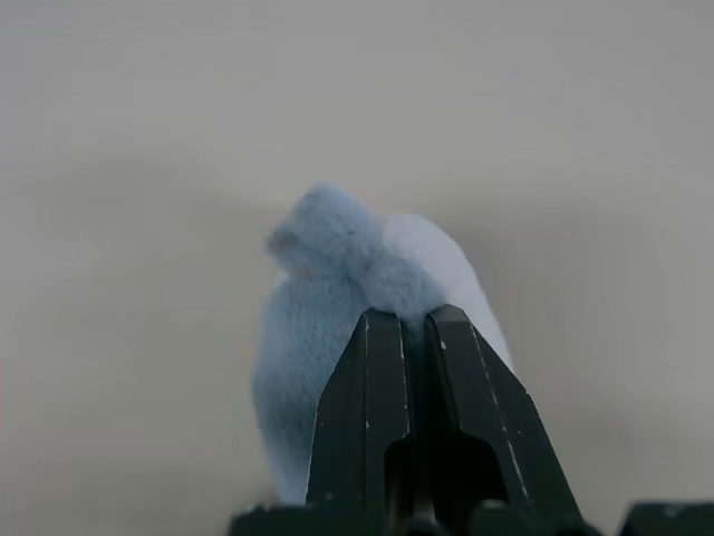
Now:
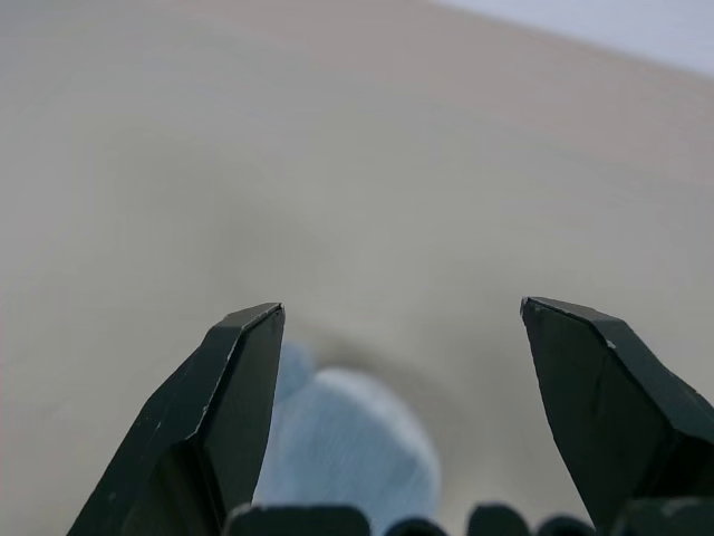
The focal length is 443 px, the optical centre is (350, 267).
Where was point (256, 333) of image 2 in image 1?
on the gripper
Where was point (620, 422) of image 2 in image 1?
on the gripper
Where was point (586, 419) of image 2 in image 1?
on the gripper
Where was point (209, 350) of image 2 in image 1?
on the gripper
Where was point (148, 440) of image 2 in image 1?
on the gripper
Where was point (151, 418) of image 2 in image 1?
on the gripper
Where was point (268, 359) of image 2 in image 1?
on the gripper
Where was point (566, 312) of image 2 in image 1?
on the gripper
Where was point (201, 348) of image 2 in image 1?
on the gripper
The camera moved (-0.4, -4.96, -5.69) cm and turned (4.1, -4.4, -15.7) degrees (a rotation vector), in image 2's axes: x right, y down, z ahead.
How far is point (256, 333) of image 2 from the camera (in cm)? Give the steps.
Match in image 1: it moves with the camera, so can't triangulate
Depth ~ 8.3 cm
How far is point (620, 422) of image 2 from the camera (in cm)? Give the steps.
Match in image 1: it moves with the camera, so can't triangulate
Depth ~ 6.9 cm
